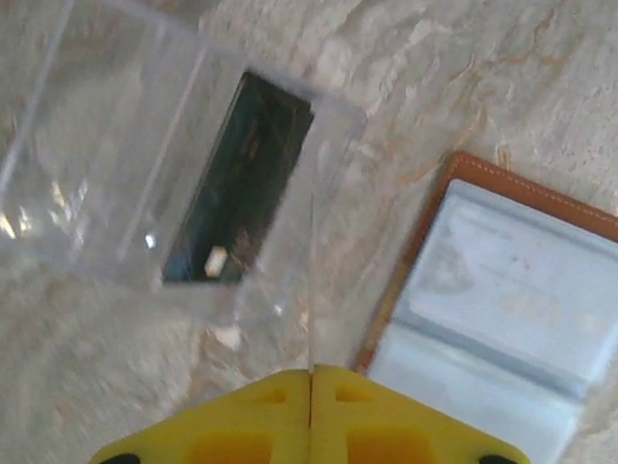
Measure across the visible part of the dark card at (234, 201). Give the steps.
Actual size ≈ 8.7 cm
Edge pixels: (202, 283), (281, 88)
Size in the image = √((281 − 202)² + (283 − 88)²) = 210 px
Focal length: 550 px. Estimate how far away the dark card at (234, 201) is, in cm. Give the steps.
Depth = focal length × actual size ÷ size in the image = 550 × 8.7 ÷ 210 = 22.8 cm
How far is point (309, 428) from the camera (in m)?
0.069
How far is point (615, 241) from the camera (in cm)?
24.0
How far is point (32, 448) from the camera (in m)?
0.279
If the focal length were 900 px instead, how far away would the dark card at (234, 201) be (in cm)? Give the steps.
Depth = focal length × actual size ÷ size in the image = 900 × 8.7 ÷ 210 = 37.3 cm
